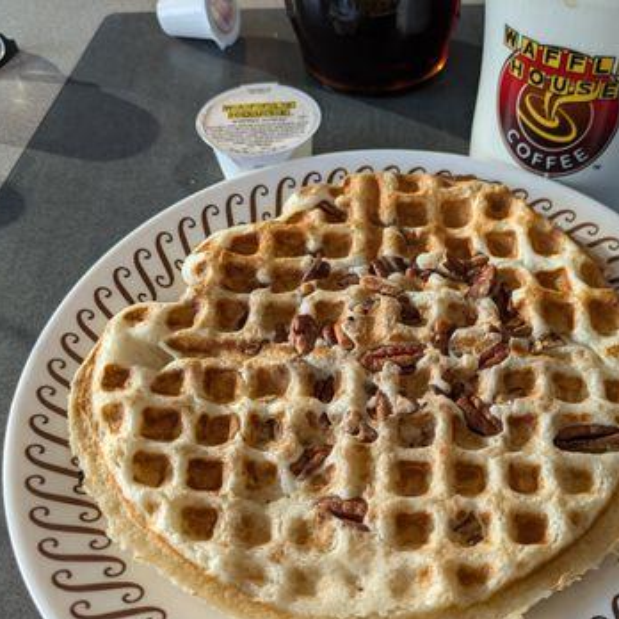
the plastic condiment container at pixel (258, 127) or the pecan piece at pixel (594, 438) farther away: The plastic condiment container
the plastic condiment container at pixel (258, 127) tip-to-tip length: 47 millimeters
